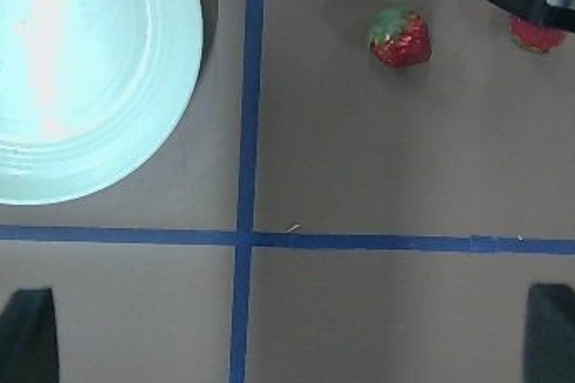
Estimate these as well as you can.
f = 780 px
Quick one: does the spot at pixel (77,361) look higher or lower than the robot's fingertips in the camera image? lower
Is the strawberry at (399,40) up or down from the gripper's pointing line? up
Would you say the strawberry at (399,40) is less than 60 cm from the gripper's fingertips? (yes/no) yes
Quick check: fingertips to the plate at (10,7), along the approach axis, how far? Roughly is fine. around 11 in
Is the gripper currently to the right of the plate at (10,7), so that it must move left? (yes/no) yes
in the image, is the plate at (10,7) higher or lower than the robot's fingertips higher
